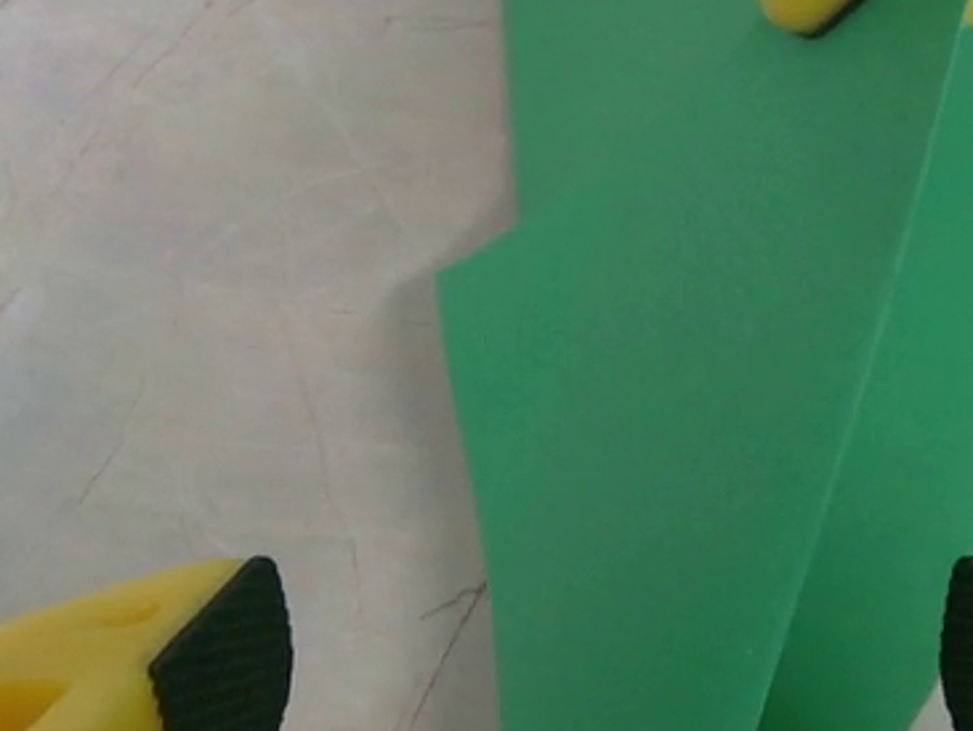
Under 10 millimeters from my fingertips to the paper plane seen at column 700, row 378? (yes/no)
no
